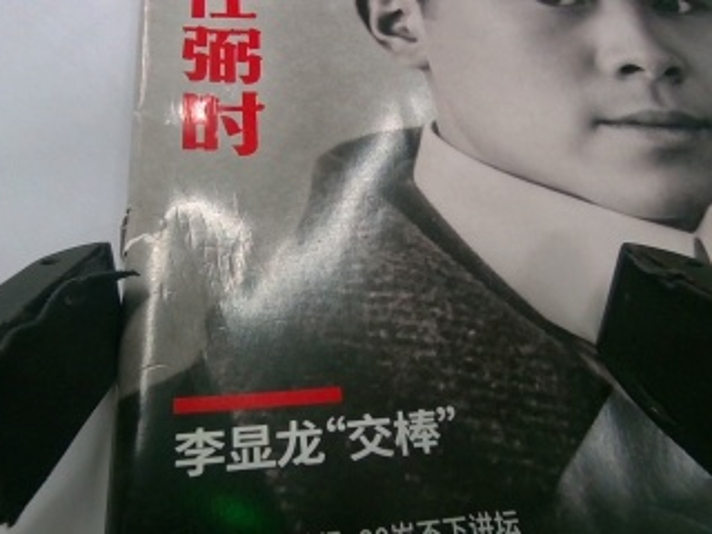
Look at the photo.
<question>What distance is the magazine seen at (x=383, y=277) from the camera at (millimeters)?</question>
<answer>roughly 91 mm</answer>
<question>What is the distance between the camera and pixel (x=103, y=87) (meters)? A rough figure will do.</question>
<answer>roughly 0.11 m</answer>
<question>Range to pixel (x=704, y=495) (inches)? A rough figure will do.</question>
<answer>roughly 3 in</answer>
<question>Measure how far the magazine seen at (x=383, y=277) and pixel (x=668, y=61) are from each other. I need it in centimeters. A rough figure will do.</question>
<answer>roughly 9 cm</answer>
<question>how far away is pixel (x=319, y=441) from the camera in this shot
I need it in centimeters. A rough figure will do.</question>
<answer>roughly 8 cm</answer>
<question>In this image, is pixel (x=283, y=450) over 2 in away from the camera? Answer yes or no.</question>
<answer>yes</answer>
